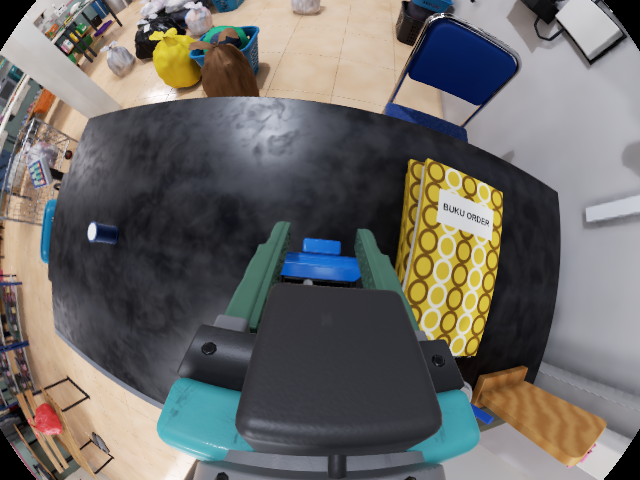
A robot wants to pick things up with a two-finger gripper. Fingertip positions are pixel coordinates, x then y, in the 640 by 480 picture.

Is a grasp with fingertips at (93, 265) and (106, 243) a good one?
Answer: No

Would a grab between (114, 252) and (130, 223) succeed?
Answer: No

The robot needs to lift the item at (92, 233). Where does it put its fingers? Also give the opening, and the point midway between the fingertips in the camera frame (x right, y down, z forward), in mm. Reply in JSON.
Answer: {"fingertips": [[103, 249], [107, 218]], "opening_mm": 51, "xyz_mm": [-349, -10, 245]}

